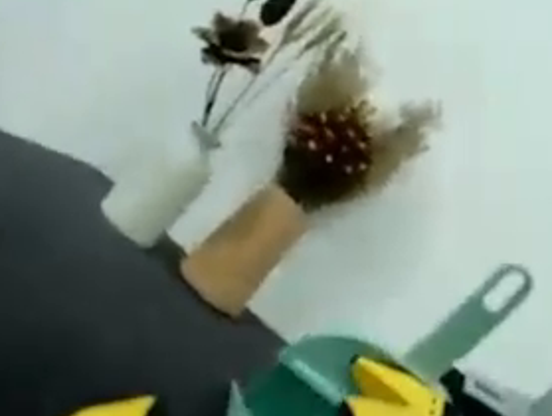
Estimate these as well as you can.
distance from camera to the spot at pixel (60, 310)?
0.189m
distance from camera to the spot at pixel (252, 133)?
0.586m
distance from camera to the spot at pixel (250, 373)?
0.337m
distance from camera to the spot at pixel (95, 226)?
0.345m
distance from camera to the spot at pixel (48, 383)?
0.135m
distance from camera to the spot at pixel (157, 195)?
0.406m
